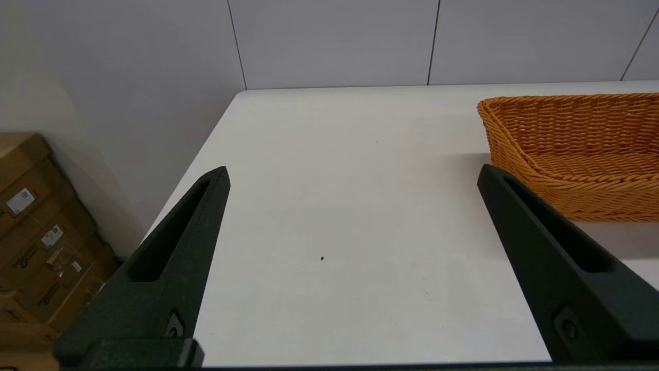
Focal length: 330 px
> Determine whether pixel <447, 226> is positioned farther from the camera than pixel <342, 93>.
no
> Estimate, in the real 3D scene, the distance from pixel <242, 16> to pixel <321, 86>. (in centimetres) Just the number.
20.9
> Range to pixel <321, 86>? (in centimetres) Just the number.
74.0
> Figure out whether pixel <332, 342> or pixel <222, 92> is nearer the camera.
pixel <332, 342>
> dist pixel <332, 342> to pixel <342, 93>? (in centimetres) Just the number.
53.5
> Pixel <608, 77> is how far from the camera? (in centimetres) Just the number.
70.6
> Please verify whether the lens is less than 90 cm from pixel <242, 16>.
yes
